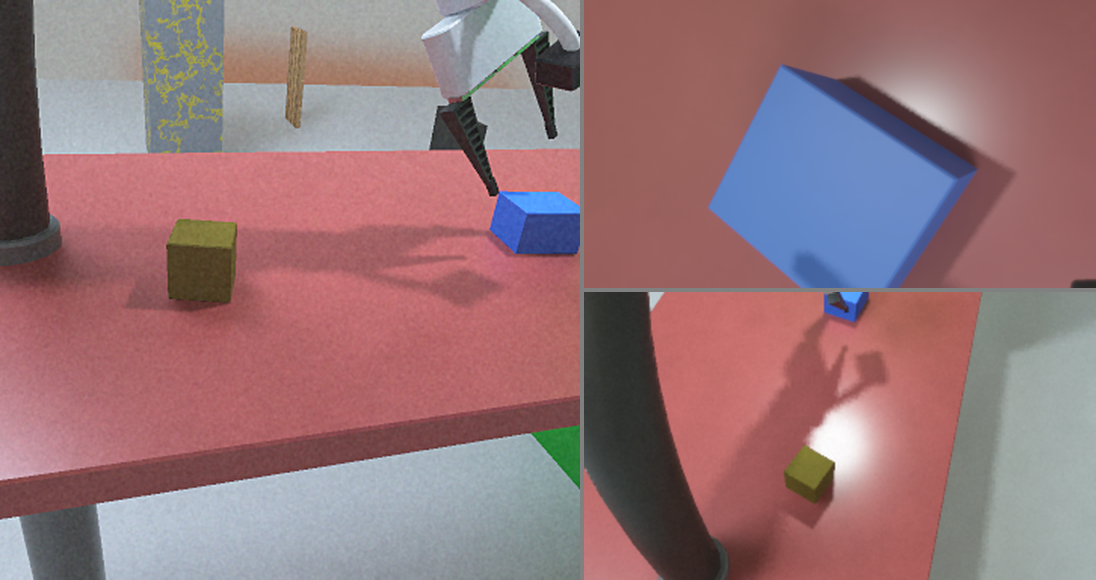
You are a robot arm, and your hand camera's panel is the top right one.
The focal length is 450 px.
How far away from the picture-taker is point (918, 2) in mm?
186

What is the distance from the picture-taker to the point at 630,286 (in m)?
0.26

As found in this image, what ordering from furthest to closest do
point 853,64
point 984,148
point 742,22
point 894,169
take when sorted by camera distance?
1. point 742,22
2. point 853,64
3. point 984,148
4. point 894,169

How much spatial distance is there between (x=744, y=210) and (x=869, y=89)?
74 millimetres

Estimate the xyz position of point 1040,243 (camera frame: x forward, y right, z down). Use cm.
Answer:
(16.9, 7.4, 3.7)

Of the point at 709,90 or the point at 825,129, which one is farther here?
the point at 709,90

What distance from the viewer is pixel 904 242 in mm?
141

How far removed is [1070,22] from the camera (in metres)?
0.16

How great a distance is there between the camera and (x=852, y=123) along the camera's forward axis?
5.82 inches

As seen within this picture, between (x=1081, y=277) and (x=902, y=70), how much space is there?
0.10 m

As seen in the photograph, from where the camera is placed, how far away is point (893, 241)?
14.3 centimetres

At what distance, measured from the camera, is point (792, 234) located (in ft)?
0.52

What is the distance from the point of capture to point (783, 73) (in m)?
0.16

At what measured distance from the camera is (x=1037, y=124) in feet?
0.55

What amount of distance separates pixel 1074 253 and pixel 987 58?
3.09 inches

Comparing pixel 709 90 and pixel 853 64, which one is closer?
pixel 853 64

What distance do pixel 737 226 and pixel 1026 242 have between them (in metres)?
0.11

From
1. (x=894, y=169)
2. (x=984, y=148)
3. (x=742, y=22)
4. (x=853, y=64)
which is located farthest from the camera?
(x=742, y=22)

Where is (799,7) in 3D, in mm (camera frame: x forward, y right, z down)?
(208, -18, -63)

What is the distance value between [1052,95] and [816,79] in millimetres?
87

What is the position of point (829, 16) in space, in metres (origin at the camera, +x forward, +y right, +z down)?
(0.202, -0.005, -0.057)
